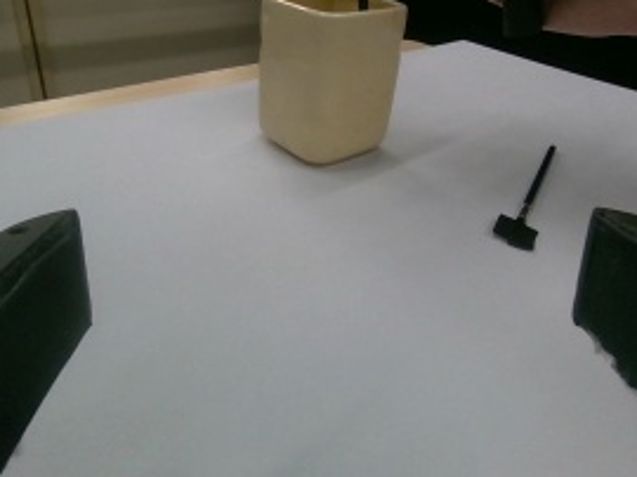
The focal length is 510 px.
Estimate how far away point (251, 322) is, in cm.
24.3
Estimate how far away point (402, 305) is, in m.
0.257
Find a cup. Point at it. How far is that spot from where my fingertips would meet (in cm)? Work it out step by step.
Where the fingertips would meet: pixel (323, 228), depth: about 11.4 cm
Cup: pixel (329, 76), depth: about 33.7 cm
Forward = object depth - fingertip depth = 33.7 - 11.4 = 22.3 cm
Right of the fingertips: about 2.3 cm
Down from the fingertips: about -8.5 cm
Total distance = sqrt(forward^2 + right^2 + down^2) = sqrt(22.3^2 + 2.3^2 + (-8.5)^2) = 24.0 cm
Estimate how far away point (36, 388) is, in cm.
7.5
